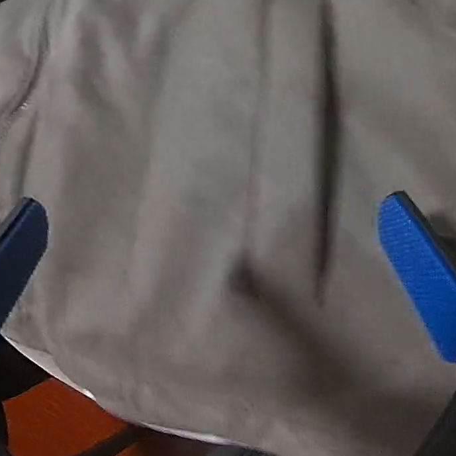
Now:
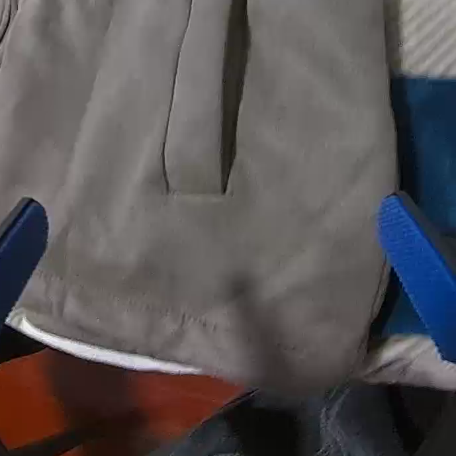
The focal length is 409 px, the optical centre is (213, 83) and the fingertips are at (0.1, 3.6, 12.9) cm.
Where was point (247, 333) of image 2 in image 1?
[335, 432]
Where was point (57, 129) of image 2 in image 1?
[114, 208]
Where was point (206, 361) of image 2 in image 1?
[291, 452]
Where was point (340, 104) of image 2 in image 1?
[454, 202]
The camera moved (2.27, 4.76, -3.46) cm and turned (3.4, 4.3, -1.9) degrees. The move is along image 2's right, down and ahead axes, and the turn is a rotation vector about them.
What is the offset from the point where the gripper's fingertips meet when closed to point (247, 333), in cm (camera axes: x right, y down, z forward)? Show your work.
Same point in image 1: (335, 432)
Lens distortion: too large to triangulate
Depth by eye: about 14.0 cm
Right of the camera: about 1.3 cm
Down from the camera: about 10.0 cm
From the fingertips = (right, down, depth) - fingertips = (1.3, 10.0, 14.0) - (0.1, 3.6, 12.9) = (1.2, 6.4, 1.1) cm
Between the fingers? no
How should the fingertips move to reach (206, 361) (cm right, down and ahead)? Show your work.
Same point in image 1: (291, 452)
Lens distortion: too large to triangulate
Depth by eye: about 14.1 cm
Right of the camera: about -0.3 cm
Down from the camera: about 11.6 cm
From the fingertips = (right, down, depth) - fingertips = (-0.3, 11.6, 14.1) - (0.1, 3.6, 12.9) = (-0.4, 8.0, 1.2) cm
Between the fingers? no
